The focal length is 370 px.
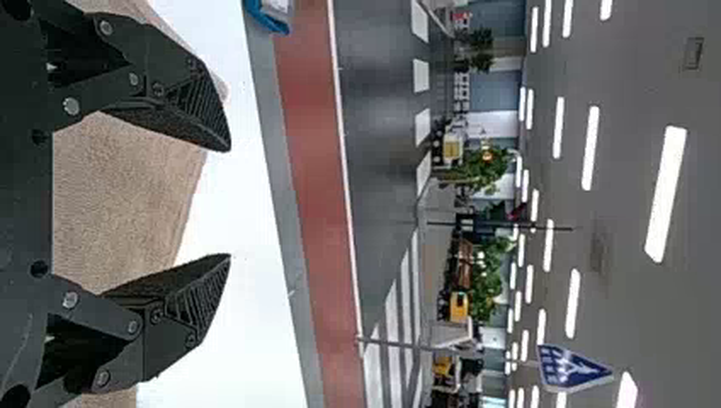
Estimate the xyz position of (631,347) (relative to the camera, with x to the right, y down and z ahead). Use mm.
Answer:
(2984, 1601, 4013)

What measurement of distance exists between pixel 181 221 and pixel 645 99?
4828 mm

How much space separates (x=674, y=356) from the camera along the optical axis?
318.1cm

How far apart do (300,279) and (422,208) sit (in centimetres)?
461.5

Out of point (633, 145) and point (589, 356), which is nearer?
point (633, 145)

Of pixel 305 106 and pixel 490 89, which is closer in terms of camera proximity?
pixel 305 106

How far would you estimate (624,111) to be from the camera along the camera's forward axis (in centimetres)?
433.9

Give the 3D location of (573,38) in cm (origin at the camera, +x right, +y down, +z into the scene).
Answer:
(392.5, -302.8, 671.9)

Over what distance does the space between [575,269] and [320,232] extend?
5.481 meters

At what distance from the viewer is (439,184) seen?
8.814 m

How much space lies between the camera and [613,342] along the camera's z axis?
4.553 m

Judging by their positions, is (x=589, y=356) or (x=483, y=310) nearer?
(x=589, y=356)

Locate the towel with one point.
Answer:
(128,196)

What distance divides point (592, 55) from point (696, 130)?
326.8 centimetres

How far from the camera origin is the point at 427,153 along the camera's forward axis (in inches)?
307.43

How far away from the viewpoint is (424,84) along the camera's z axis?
7.237 meters

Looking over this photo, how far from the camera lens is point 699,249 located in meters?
2.837

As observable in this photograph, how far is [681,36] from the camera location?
3.160 meters
